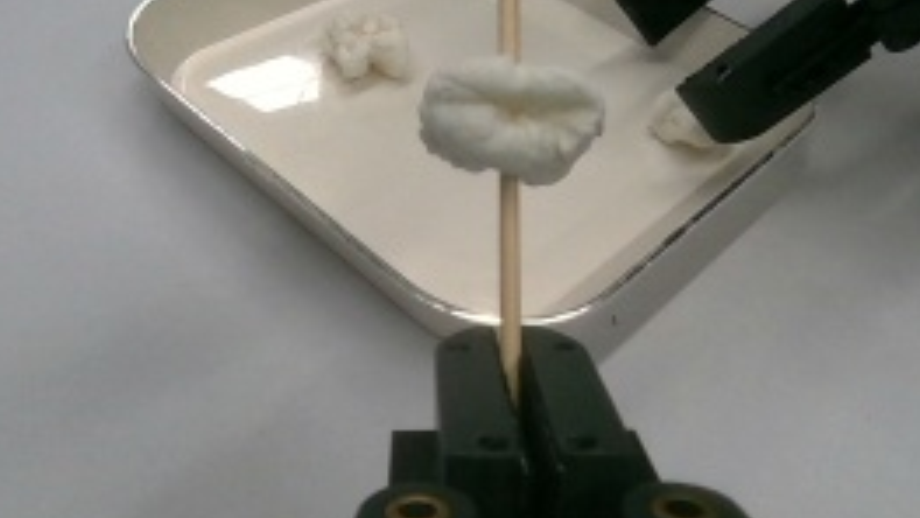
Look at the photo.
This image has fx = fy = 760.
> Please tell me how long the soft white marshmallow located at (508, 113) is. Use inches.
Approximately 0.8 in.
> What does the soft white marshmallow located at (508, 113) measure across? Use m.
0.012 m or so.
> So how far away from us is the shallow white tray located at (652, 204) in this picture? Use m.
The shallow white tray located at (652, 204) sits about 0.200 m away.
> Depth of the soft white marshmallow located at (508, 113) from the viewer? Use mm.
It's about 91 mm away.
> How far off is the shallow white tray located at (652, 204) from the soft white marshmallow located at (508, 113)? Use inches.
I get 4.8 in.
